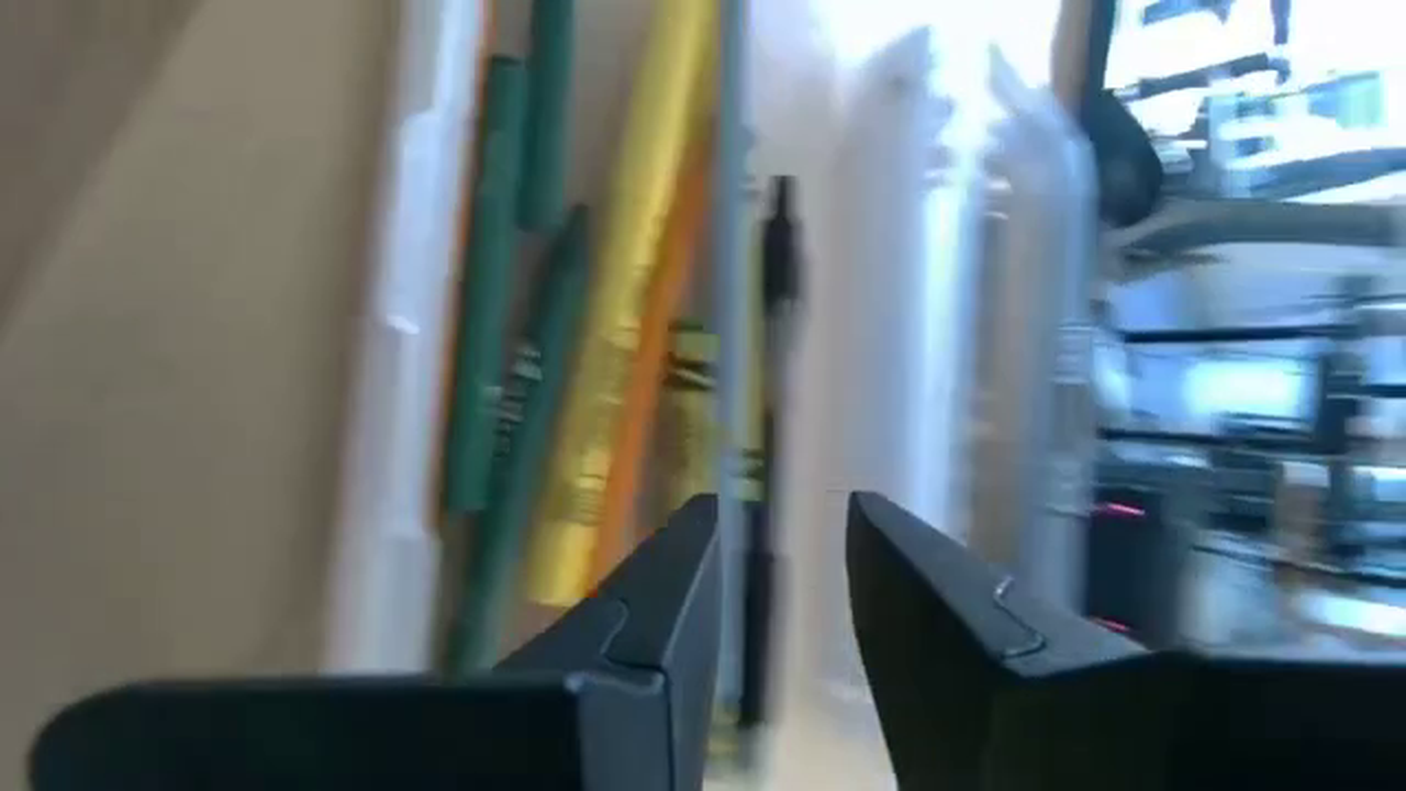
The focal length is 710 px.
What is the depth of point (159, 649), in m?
0.091
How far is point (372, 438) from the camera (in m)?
0.107
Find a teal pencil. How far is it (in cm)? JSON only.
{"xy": [554, 326], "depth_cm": 12.6}
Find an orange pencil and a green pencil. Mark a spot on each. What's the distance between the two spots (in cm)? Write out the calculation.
Orange pencil: at (686, 218), depth ≈ 14.5 cm
Green pencil: at (491, 249), depth ≈ 11.6 cm
Gap across the image ≈ 3.3 cm
Depth gap = 14.5 - 11.6 = 2.9 cm
Distance = √(gap across the image² + depth gap²) = √(3.3² + 2.9²) = 4.4 cm
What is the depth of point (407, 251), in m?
0.106
